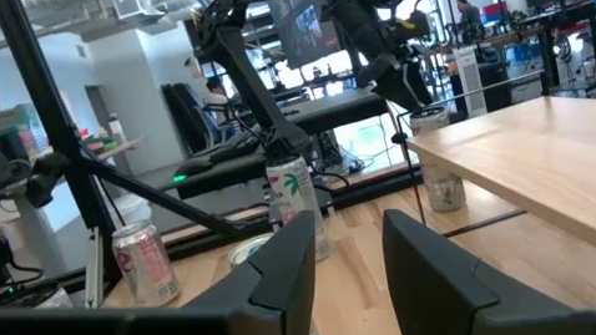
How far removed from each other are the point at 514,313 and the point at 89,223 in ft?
2.662

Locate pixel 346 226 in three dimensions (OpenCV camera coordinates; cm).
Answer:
(8.2, 9.9, 68.8)

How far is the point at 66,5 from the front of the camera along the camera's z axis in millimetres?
4284

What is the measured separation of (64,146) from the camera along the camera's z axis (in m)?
0.720

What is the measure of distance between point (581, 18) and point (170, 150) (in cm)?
458.3

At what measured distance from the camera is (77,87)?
4.704m

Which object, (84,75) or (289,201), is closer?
(289,201)

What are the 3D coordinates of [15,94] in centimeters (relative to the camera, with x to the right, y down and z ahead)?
(-277.9, -72.7, 406.7)

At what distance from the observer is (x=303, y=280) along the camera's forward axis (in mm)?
78

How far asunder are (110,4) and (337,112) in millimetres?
4387

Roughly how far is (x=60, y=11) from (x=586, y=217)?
17.185 ft

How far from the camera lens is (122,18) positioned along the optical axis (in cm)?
464.0

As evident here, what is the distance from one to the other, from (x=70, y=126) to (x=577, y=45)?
492.5cm

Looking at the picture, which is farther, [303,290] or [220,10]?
[220,10]

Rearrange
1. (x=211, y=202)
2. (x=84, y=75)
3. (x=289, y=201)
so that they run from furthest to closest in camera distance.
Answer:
(x=84, y=75) → (x=211, y=202) → (x=289, y=201)

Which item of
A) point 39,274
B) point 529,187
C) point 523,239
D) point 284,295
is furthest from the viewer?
point 39,274

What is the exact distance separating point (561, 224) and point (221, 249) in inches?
24.54

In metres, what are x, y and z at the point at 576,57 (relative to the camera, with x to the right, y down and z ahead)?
(2.980, -1.171, 4.141)

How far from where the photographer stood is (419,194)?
722mm

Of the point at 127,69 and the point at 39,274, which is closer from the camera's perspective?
the point at 39,274

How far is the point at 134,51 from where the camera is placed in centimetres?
489.6

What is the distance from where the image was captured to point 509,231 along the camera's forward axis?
50.9 centimetres

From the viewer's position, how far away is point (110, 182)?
0.745 metres
